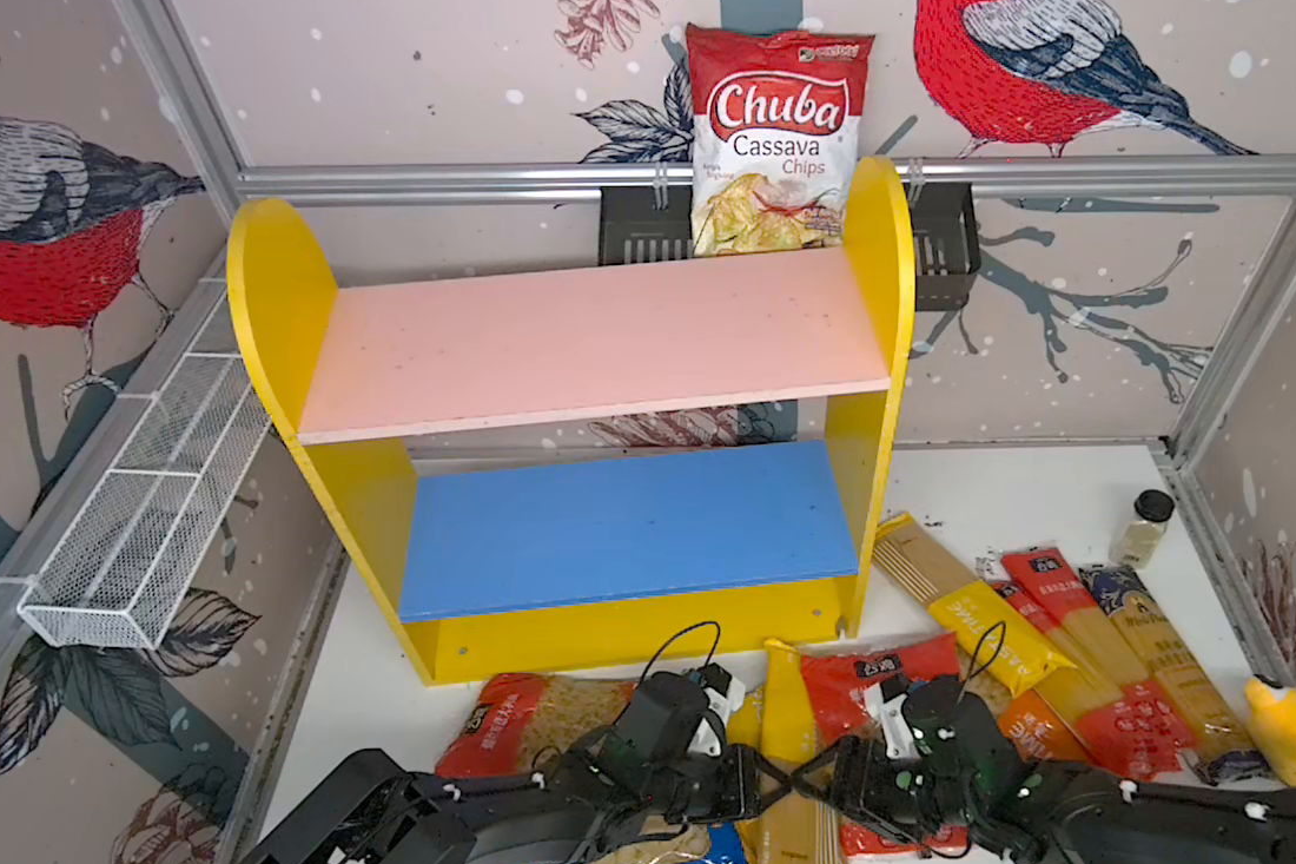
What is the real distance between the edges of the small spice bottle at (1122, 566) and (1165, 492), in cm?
10.5
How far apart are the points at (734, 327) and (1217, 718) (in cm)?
66.7
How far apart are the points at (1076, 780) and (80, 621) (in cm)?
79.4
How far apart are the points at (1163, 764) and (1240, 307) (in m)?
0.604
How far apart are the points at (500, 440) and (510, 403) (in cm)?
58.5
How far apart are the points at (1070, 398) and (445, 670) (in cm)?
91.5
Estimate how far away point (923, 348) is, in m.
1.168
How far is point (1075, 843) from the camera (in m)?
0.614
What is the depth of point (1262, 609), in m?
1.105
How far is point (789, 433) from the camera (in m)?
1.264
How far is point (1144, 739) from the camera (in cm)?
86.3
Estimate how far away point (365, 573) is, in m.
0.823
